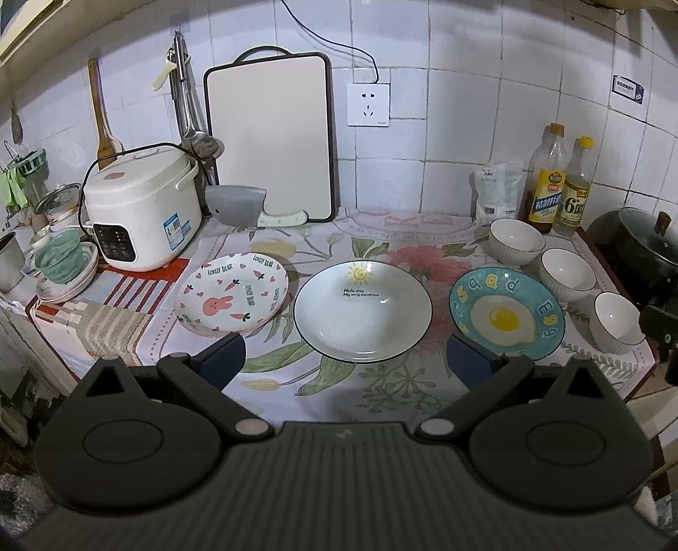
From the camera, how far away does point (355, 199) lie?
0.74 metres

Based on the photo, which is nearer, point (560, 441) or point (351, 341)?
point (560, 441)

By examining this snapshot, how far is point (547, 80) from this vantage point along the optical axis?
48.9cm

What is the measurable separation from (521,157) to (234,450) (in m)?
0.76

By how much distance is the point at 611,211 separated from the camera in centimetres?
63.6

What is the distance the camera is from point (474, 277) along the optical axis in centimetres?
50.8

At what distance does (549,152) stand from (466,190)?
0.22 m

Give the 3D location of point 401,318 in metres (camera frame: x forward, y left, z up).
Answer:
(0.468, -0.090, -0.083)

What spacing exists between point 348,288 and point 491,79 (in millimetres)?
514

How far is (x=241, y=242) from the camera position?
65.7 cm

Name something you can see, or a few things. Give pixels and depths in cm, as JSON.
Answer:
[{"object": "bottles", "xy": [546, 186], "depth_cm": 58.0}, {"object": "worktop", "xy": [297, 382], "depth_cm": 40.6}]

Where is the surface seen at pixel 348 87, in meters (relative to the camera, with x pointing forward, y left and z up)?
(0.571, -0.013, 0.354)

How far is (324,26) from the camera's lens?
1.632 feet

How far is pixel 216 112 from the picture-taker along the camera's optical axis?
602 mm

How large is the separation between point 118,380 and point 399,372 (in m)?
0.38

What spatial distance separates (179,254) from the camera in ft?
2.09

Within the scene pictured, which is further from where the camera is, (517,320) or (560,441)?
(517,320)

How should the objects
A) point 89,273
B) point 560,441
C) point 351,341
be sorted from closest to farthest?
1. point 560,441
2. point 351,341
3. point 89,273
